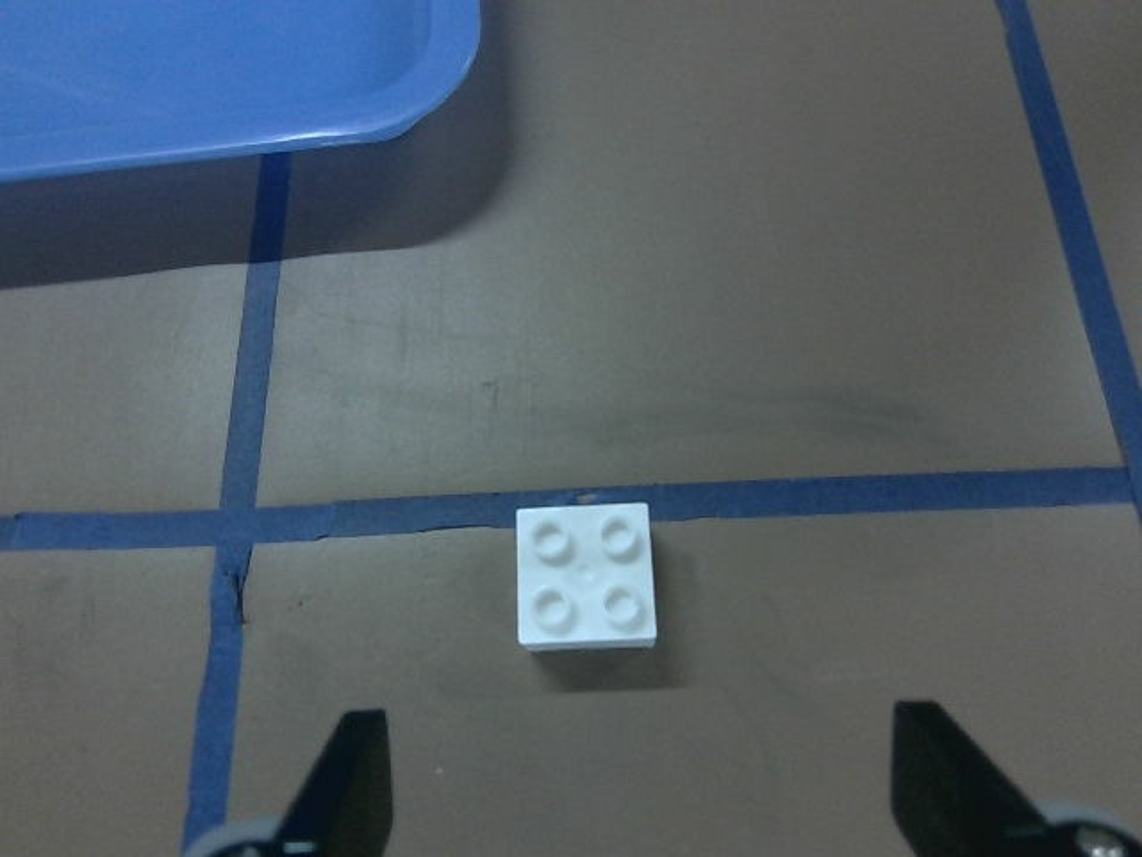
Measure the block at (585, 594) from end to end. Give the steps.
Real span ≈ 3.3 cm
Edges: (583, 507), (587, 648)
Span in pixels = sqrt((587 - 583)^2 + (648 - 507)^2) = 141 px
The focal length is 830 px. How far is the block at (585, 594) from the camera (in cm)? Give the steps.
Depth = focal length * real span / span in pixels = 830 * 3.3 / 141 = 19.4 cm
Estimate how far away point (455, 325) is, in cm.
24.2
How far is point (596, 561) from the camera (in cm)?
19.7
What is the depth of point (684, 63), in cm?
27.0
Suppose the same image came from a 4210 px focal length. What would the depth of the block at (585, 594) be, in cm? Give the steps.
Depth = focal length * real span / span in pixels = 4210 * 3.3 / 141 = 98.5 cm
